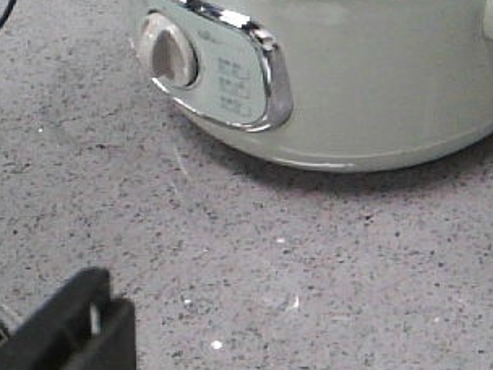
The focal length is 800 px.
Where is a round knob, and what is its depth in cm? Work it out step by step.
Location: (167, 59)
Edges: (142, 28), (193, 80)
Size in the image = sqrt((193 - 142)**2 + (80 - 28)**2) = 73 px
Actual size ~ 3.6 cm
Depth = focal length * actual size / size in the image = 800 * 3.6 / 73 = 39.5 cm
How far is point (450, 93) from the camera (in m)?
0.378
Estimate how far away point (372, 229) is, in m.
0.411
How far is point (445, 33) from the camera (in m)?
0.353
